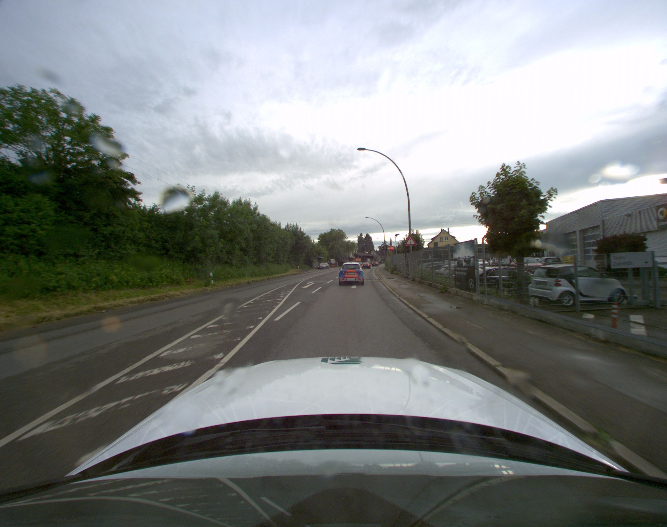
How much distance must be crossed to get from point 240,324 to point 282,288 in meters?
8.81

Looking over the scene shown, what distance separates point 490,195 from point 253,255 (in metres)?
24.4

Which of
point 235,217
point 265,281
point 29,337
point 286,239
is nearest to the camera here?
point 29,337

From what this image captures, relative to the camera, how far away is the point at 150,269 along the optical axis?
1363cm

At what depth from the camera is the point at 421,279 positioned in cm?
1580

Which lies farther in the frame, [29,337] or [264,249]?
[264,249]

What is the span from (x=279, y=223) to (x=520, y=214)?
31340mm

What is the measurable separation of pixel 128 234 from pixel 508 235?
58.6 ft

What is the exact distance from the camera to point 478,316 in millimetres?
6356

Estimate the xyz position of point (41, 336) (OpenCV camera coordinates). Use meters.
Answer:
(-6.63, 1.64, 5.57)

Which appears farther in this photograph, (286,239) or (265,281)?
(286,239)

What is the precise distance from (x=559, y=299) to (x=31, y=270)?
62.5 feet

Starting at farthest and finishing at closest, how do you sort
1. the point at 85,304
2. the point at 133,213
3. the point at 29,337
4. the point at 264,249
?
the point at 264,249 > the point at 133,213 > the point at 85,304 > the point at 29,337

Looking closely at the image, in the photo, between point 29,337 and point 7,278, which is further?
point 7,278

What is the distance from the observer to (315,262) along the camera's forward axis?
60.6m

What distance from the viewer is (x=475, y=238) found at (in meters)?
8.47

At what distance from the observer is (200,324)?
6.29 m

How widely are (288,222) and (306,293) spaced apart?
39.4 m

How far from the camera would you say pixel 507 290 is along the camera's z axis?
30.2 feet

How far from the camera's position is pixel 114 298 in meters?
10.4

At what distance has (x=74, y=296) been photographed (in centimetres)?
938

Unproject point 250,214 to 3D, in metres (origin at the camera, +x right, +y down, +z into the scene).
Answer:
(-10.89, -5.89, 31.10)

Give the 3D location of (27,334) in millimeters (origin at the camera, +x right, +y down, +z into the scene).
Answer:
(-7245, 1656, 5813)
